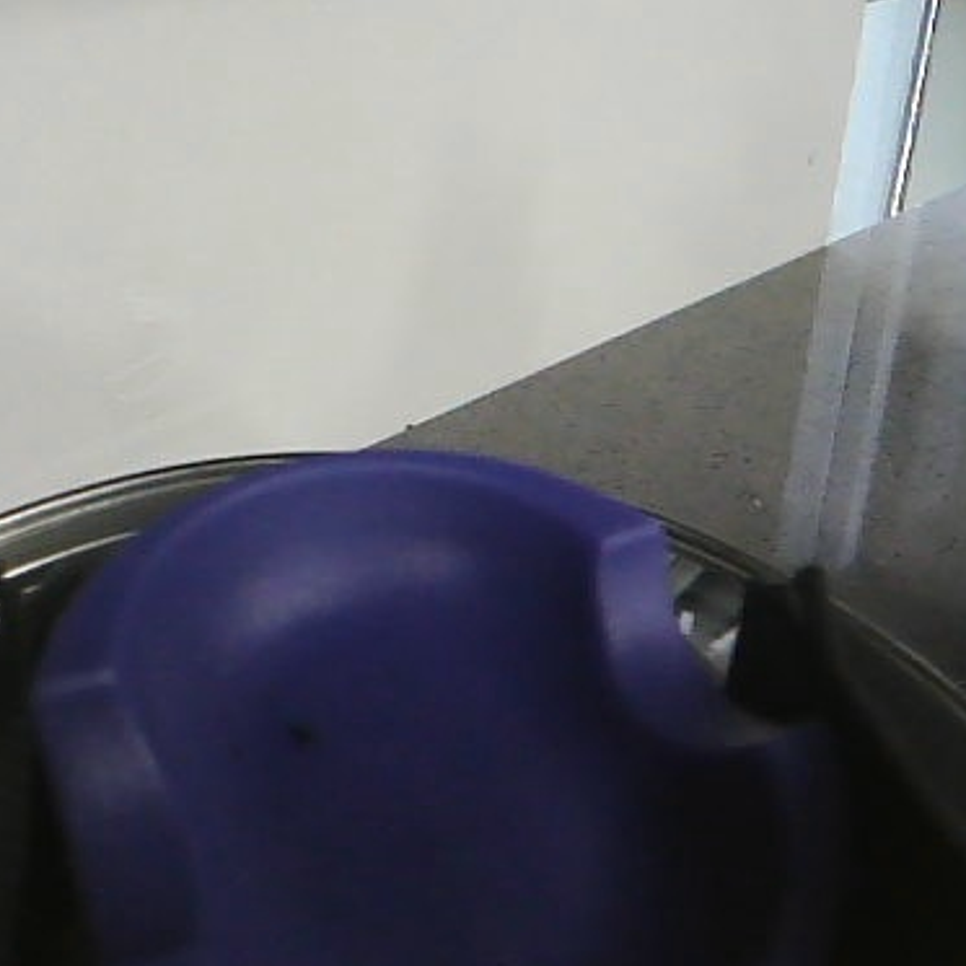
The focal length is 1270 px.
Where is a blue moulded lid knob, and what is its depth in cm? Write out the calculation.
Pixel: (379, 713)
Edge pixels: (37, 712), (741, 712)
Span in the image = 741 - 37 = 704 px
Real span ≈ 4.9 cm
Depth = focal length × real span / span in the image = 1270 × 4.9 / 704 = 8.8 cm
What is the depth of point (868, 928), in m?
0.081
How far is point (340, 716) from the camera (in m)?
0.096
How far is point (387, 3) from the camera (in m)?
0.500
